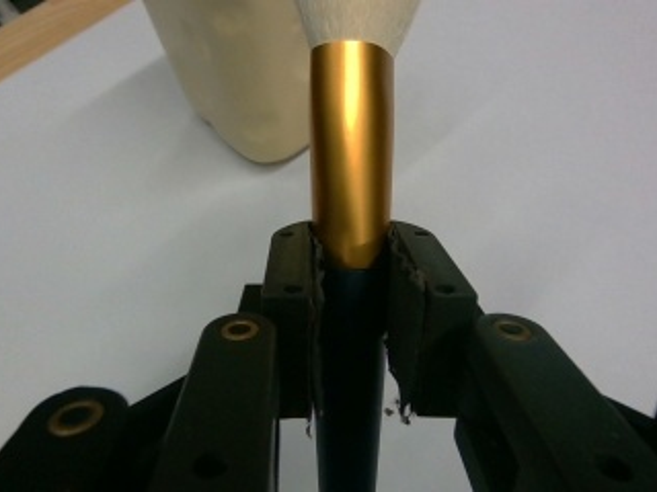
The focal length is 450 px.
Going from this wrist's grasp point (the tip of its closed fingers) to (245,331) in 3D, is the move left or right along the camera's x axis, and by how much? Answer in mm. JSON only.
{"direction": "left", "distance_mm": 18}

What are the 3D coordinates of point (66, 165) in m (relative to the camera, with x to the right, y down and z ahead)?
(-0.153, -0.047, 0.252)

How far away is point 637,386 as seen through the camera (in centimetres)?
18.2

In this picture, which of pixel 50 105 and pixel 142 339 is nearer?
pixel 142 339

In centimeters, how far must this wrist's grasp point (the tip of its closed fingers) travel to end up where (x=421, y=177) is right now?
13.5

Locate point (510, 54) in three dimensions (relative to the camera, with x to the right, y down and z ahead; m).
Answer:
(0.109, -0.116, 0.273)

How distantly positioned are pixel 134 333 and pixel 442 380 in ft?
0.544

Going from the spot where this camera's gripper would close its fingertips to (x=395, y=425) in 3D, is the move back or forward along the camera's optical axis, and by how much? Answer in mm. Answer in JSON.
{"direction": "forward", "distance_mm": 65}

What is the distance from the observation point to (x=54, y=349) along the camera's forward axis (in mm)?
200

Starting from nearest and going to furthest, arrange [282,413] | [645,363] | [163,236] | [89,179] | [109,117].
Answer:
1. [282,413]
2. [645,363]
3. [163,236]
4. [89,179]
5. [109,117]

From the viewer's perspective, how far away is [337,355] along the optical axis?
0.095 metres

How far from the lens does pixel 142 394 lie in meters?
0.189

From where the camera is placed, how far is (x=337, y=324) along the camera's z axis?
0.094 m

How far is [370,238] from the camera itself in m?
0.094

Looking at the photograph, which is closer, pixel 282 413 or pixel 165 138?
pixel 282 413

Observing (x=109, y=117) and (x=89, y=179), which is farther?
(x=109, y=117)

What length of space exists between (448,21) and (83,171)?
24.4 centimetres

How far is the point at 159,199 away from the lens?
0.774 feet

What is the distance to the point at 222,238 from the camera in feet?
0.731

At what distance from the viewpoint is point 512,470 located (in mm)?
63

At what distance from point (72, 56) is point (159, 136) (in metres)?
0.108

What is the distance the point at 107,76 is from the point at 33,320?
0.547ft

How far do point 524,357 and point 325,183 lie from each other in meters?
0.050

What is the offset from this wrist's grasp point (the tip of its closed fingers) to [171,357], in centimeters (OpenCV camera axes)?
(-7.5, 4.2, 8.2)

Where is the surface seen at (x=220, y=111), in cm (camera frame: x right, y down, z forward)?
(-5.3, -6.5, 21.4)

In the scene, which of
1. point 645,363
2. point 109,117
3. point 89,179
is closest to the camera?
point 645,363

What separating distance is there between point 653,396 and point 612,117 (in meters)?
0.147
